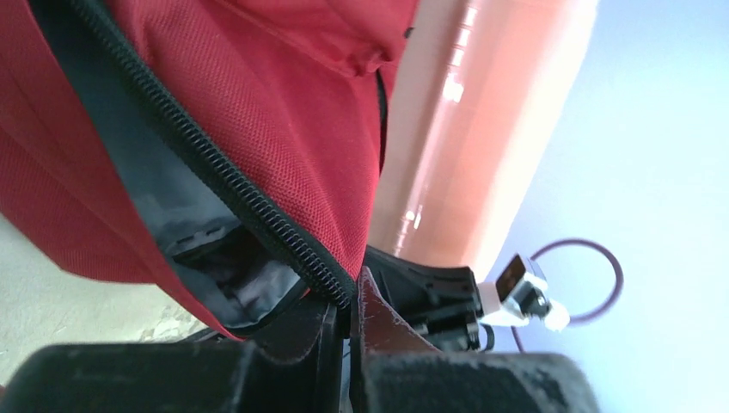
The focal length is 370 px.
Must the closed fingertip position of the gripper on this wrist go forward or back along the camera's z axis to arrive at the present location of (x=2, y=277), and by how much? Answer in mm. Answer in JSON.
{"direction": "forward", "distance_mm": 62}

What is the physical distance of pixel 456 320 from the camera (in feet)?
1.094

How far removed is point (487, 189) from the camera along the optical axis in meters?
0.426

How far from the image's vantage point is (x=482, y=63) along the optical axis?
1.282ft

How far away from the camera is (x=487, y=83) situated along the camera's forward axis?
39.4 cm

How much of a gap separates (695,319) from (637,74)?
1.424 ft

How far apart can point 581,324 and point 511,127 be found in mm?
524

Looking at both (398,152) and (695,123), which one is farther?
(695,123)

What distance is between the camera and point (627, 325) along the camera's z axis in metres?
0.685

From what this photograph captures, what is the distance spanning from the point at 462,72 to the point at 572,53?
0.109 meters

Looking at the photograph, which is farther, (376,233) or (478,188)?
(376,233)

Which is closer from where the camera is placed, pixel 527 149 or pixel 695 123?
pixel 527 149

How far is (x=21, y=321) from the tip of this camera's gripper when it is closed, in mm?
229

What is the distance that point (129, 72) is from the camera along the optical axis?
0.298ft

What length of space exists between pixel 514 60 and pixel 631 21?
41.6 cm

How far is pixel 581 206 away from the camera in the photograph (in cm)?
69.5

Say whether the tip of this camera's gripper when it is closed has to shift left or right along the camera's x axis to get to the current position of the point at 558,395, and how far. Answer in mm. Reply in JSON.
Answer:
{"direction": "right", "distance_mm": 23}

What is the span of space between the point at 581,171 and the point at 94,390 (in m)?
0.783

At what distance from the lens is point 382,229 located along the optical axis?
1.591ft

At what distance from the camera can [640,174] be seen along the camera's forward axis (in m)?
0.644

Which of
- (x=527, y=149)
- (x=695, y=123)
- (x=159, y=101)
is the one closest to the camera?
(x=159, y=101)

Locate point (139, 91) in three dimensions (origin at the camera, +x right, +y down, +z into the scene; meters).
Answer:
(-0.057, -0.029, 0.092)

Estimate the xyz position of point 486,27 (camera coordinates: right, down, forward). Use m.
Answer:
(0.120, -0.185, 0.380)

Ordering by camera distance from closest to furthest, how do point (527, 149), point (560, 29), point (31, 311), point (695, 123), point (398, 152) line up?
point (31, 311) → point (560, 29) → point (527, 149) → point (398, 152) → point (695, 123)

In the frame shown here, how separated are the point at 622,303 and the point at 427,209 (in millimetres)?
493

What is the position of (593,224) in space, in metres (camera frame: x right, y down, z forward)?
(0.420, 0.032, 0.690)

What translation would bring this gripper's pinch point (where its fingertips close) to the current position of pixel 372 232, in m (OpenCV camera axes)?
(0.012, 0.009, 0.350)
